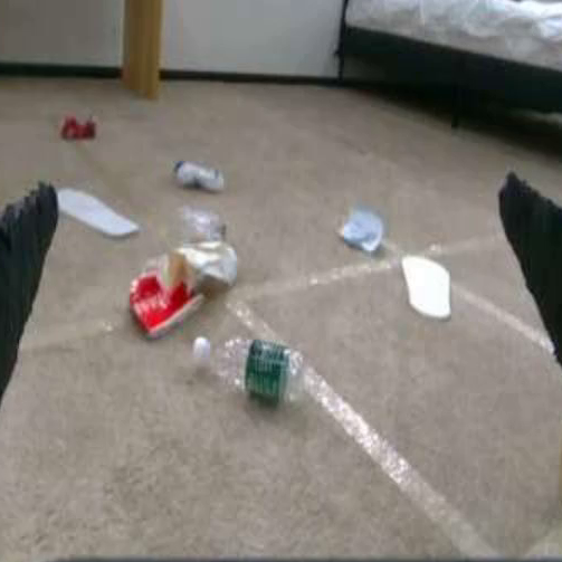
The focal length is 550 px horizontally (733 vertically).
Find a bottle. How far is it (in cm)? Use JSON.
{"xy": [264, 369], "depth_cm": 80.4}
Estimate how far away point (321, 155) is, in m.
2.145
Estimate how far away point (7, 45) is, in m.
2.657
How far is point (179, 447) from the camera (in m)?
0.723
